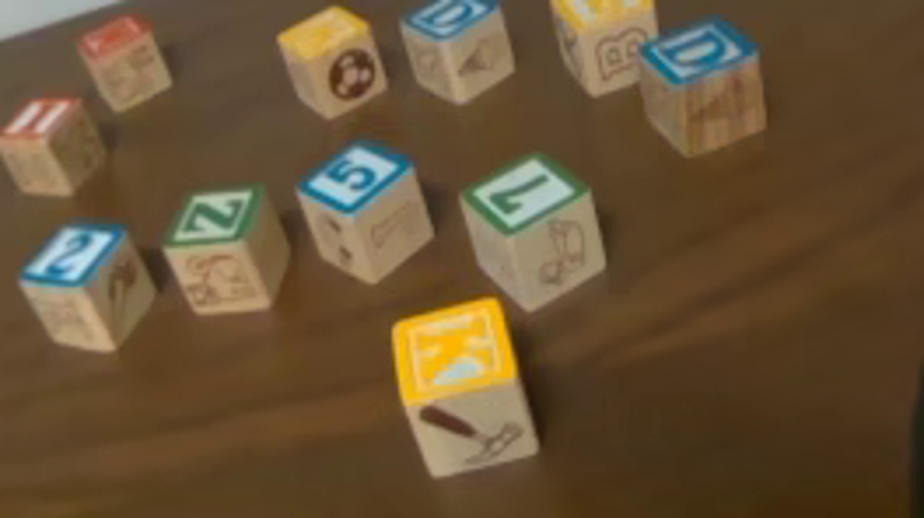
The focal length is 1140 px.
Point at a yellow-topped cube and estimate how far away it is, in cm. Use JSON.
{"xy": [456, 379], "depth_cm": 28.8}
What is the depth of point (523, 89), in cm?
44.1
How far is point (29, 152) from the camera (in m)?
0.472
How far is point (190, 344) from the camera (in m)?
0.376
